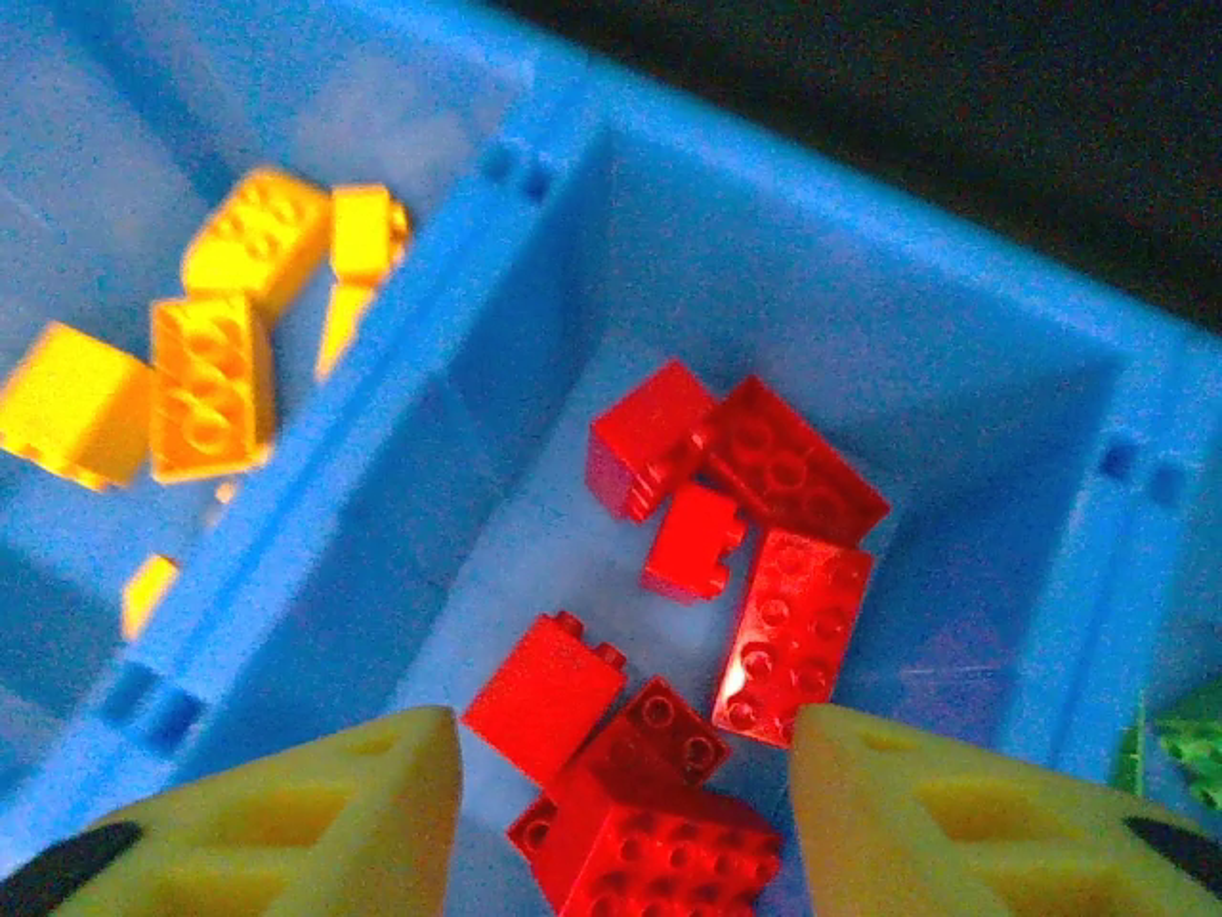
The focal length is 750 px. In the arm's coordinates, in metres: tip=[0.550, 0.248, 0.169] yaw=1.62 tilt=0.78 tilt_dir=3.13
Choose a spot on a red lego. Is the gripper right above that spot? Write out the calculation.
Red lego: at (808, 583)
Spot straight below the gripper: (599, 727)
Gap right in the picture ≈ 0.064 m
Gap up in the picture ≈ 0.041 m
Picture right, in the arm's axes = (cos(yaw), sin(yaw)) = (cos(1.62), sin(1.62)) = (-0.049, 0.999)
Picture up, in the arm's axes = (-sin(yaw), cos(yaw)) = (-0.999, -0.049)
Move = gap right * picture right + gap up * picture up = 0.064 * (-0.049, 0.999) + 0.041 * (-0.999, -0.049) = (-0.044, 0.062) m
New position = tip + move = (0.550, 0.248) + (-0.044, 0.062) = (0.506, 0.310) m
Length of the move = sqrt((-0.044)^2 + 0.062^2) = 0.076 m
Lined up (within 0.02 m)? 0.076 >= 0.02, so no
